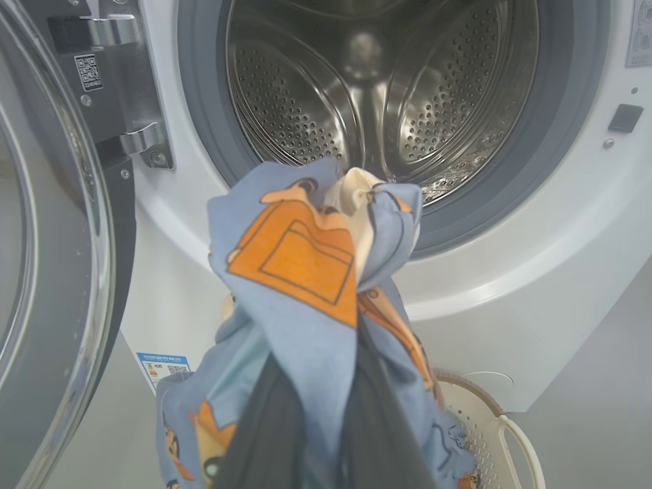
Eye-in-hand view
[request] Tell me the distance from the viewpoint to the small blue label at pixel (163, 370).
[reply] 18.3 in.
[request] Tell me the distance from the viewpoint to the door hinge at pixel (130, 136).
[reply] 10.3 in.
[request] Tell me the distance from the viewpoint to the surface at (420, 38).
[reply] 22.1 in.
[request] Tell me the distance from the viewpoint to the surface at (577, 34).
[reply] 9.6 in.
[request] Tell me the distance from the viewpoint to the surface at (162, 357).
[reply] 17.5 in.
[request] Tell me the distance from the viewpoint to the surface at (229, 160).
[reply] 12.2 in.
[request] How far off is the surface at (5, 411) from whoever took this picture?
[reply] 6.4 in.
[request] camera to the surface at (428, 140) distance pls
[reply] 25.8 in.
